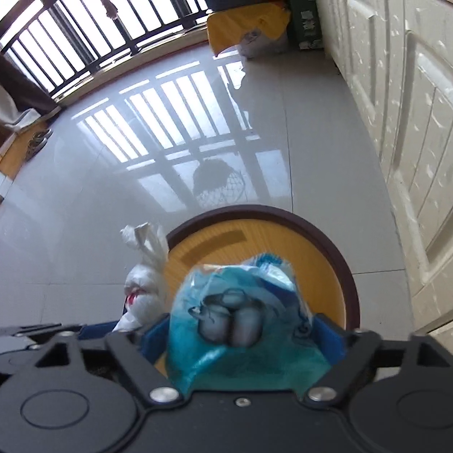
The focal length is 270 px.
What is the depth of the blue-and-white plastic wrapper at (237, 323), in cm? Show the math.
Physical size ≈ 6.5 cm
Edges: (170, 323), (311, 324)
Apparent size = √((311 − 170)² + (324 − 323)²) = 141 px
Depth = focal length × physical size / apparent size = 270 × 6.5 / 141 = 12.4 cm
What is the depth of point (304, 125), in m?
0.691
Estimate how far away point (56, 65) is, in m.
1.313
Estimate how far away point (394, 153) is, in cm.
37.7
